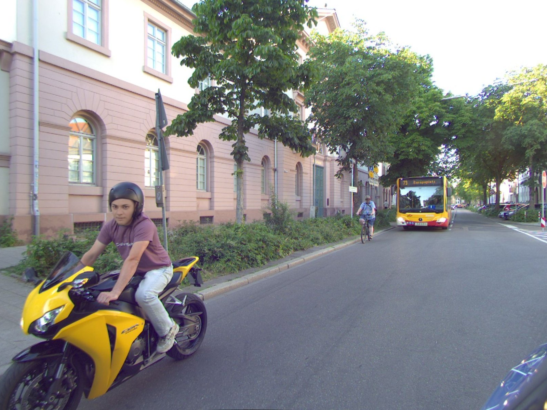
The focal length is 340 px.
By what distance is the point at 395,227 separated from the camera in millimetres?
21684

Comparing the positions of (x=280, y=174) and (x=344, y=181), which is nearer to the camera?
(x=280, y=174)

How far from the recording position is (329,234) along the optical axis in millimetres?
13106

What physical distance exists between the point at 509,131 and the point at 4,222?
33470mm

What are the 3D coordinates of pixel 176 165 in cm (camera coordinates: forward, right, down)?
(1456, -422, -167)

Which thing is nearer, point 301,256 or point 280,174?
point 301,256

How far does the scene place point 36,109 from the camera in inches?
366

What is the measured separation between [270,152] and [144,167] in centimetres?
1016

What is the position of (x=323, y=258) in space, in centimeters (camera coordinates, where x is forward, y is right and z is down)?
(961, 138, 143)

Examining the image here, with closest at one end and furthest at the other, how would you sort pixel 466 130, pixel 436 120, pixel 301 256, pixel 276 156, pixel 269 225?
pixel 301 256 → pixel 269 225 → pixel 276 156 → pixel 466 130 → pixel 436 120

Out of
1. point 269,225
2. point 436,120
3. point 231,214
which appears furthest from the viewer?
point 436,120

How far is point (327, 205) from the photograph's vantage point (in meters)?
31.7

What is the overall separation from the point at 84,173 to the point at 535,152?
120 feet

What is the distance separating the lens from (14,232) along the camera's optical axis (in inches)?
349

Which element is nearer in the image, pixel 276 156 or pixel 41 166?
pixel 41 166

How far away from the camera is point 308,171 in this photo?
26270mm

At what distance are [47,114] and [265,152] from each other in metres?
13.3

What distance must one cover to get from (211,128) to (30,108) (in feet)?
27.5

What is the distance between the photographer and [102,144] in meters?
11.6

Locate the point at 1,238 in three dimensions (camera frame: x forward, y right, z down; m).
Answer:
(8.82, -7.44, 0.88)

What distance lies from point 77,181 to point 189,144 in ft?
17.8

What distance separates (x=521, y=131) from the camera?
27.2 metres

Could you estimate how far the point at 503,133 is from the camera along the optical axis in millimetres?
30230
